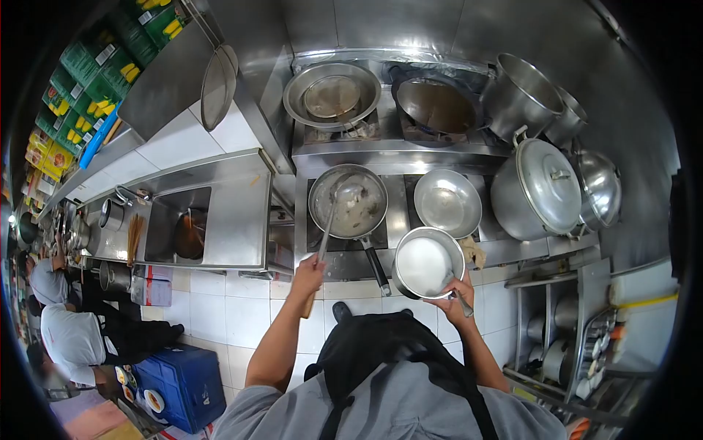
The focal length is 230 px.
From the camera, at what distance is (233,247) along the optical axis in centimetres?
77.9

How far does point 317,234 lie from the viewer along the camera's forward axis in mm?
807

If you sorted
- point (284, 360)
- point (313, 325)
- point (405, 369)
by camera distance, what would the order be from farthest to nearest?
point (313, 325)
point (284, 360)
point (405, 369)

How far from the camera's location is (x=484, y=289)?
4.669ft

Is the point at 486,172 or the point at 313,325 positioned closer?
the point at 486,172

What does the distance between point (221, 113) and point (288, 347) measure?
522 mm

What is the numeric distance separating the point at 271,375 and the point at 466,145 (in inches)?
47.04

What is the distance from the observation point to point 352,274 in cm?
85.8

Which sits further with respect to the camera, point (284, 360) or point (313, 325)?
point (313, 325)

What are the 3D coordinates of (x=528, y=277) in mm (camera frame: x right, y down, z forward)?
(1553, 430, 1376)

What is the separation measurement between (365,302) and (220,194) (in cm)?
111.6

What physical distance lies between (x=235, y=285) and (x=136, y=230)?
2.814ft

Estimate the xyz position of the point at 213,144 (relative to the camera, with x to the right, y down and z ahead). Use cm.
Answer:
(-48.5, -30.5, 69.9)

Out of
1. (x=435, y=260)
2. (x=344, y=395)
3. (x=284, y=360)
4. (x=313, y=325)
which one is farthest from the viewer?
(x=313, y=325)

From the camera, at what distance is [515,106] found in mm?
615

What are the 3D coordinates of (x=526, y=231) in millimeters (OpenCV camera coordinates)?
(708, 21, 656)

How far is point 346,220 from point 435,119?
3.048 ft

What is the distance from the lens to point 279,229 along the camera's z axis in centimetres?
155.2

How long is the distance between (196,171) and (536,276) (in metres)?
2.431

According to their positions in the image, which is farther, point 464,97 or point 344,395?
point 464,97

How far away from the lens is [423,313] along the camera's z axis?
55.06 inches

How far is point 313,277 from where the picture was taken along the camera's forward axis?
557mm

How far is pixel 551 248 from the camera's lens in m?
0.748
